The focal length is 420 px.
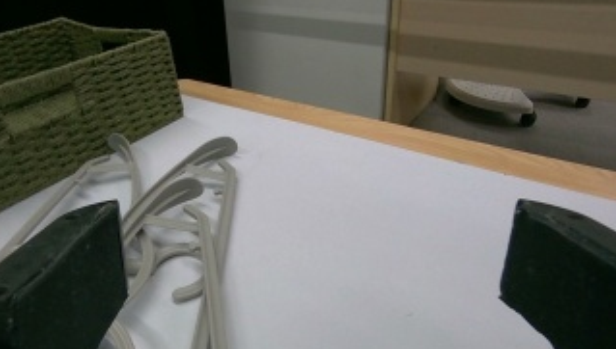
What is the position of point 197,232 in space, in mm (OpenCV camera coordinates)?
(-100, 53, 374)

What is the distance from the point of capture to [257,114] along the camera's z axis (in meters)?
0.597

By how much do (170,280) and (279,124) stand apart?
293 millimetres

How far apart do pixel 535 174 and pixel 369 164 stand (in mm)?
180

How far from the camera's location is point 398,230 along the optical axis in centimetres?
37.6

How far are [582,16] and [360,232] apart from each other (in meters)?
1.195

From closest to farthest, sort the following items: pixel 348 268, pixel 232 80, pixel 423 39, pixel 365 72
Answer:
pixel 348 268 < pixel 423 39 < pixel 365 72 < pixel 232 80

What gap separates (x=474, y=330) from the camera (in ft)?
0.936

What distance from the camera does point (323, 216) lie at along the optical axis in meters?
0.397

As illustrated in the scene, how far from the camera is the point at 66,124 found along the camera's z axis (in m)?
0.455

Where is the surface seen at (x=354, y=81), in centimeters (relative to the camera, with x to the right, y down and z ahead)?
(17.7, -35.9, 166.6)

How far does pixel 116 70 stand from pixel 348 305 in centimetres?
39.1

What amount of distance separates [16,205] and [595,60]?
1.433 metres

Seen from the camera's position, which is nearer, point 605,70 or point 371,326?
point 371,326

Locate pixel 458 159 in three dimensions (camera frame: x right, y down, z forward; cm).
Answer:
(17.5, -1.8, 50.7)

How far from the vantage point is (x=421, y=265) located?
1.117 ft

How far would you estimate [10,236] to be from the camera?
15.04 inches

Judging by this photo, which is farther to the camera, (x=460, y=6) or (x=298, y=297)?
(x=460, y=6)

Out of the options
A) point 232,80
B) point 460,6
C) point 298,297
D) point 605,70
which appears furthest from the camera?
point 232,80

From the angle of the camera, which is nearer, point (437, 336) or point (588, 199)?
point (437, 336)

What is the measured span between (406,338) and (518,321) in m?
0.078

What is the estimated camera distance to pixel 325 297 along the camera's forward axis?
31.3 centimetres

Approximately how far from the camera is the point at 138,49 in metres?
0.515
